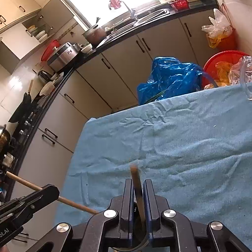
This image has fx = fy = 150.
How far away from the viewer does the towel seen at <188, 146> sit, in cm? Around 30.9 centimeters
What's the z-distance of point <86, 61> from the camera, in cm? Around 135.3 centimeters
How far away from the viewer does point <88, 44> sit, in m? Around 1.419 meters
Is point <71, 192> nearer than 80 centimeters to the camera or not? Yes
